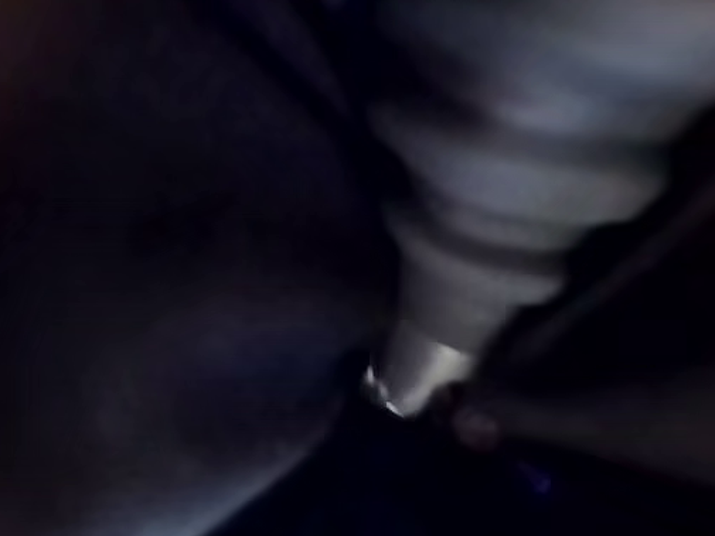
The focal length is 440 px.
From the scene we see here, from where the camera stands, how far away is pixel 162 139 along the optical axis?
0.076 meters

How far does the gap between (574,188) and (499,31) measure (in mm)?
24

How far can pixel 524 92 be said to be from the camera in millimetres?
62

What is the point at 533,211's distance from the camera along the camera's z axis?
0.226 ft

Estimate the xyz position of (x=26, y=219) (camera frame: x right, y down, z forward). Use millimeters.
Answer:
(-54, -8, 70)

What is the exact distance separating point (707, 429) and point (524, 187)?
51mm

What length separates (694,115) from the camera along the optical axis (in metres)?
0.064

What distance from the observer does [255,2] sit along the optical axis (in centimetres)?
7.3

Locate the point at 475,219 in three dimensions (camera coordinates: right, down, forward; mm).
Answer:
(18, -8, 71)

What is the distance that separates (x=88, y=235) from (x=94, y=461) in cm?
3.7

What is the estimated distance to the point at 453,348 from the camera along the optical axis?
0.080 meters

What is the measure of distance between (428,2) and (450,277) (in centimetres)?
4.0

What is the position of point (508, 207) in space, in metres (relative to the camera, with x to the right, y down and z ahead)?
(0.023, -0.009, 0.069)

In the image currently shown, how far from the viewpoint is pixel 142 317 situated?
2.93 inches

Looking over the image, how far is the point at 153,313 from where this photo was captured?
7.5 cm

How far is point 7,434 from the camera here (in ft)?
0.214

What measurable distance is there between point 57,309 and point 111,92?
37 millimetres
